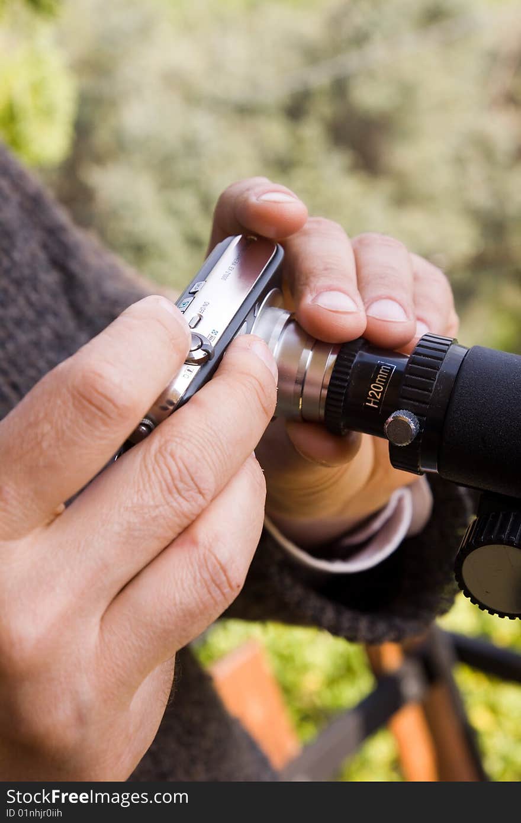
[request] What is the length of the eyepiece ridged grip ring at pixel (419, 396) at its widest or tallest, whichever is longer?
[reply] Measured along its longest side, the eyepiece ridged grip ring at pixel (419, 396) is about 4.0cm.
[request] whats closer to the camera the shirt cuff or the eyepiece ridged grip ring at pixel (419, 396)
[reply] Looking at the shirt cuff and the eyepiece ridged grip ring at pixel (419, 396), what sits nearer the lens is the eyepiece ridged grip ring.
